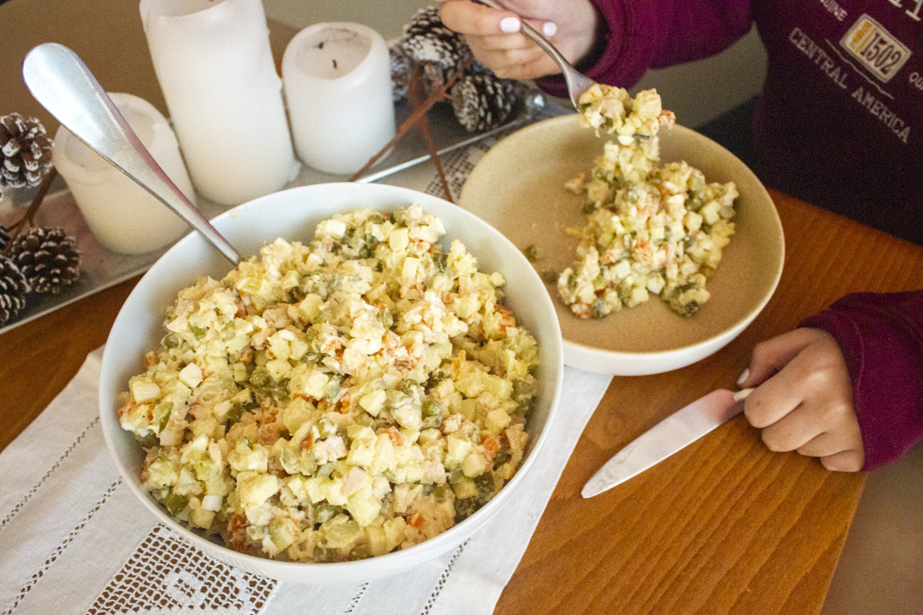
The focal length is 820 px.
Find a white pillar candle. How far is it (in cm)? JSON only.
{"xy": [117, 191], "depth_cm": 49.0}
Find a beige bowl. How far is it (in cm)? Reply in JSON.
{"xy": [554, 210], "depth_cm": 57.4}
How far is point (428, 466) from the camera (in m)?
0.39
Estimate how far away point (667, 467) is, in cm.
45.5
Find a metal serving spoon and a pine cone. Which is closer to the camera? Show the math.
Metal serving spoon: at (107, 131), depth ≈ 39.5 cm
Pine cone: at (46, 258), depth ≈ 49.1 cm
Compare the depths: 39.5 < 49.1
Answer: metal serving spoon
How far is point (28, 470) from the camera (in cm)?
44.4
